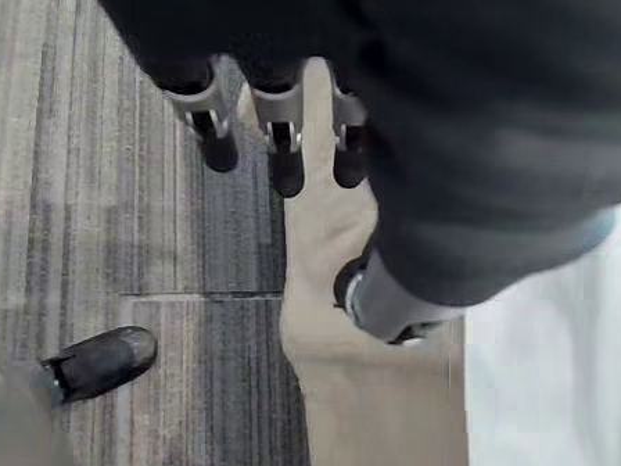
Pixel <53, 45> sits 60.4 centimeters from the camera.
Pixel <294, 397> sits 58.2 centimeters from the camera.
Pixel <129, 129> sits 60.7 centimeters from the camera.
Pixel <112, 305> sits 54.6 centimeters from the camera.
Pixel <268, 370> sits 58.2 centimeters from the camera.
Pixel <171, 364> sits 55.0 centimeters from the camera.
